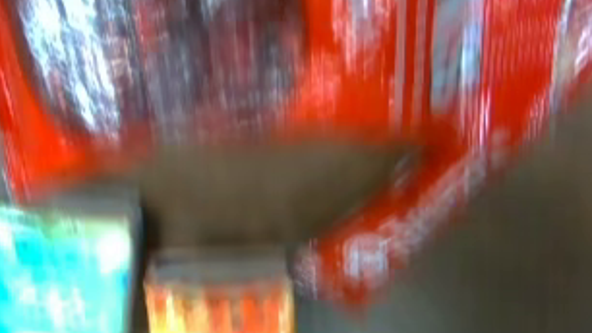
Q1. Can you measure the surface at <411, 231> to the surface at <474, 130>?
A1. around 3.8 centimetres

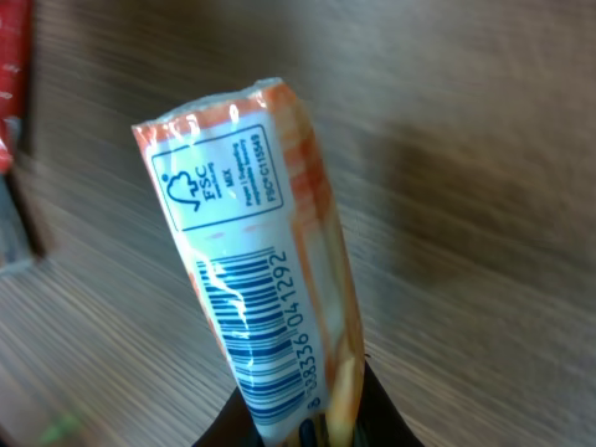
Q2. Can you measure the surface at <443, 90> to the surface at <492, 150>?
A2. around 2.2 centimetres

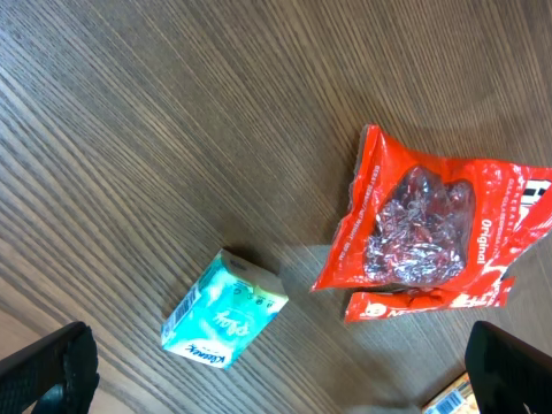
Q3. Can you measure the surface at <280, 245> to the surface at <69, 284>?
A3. around 13.4 centimetres

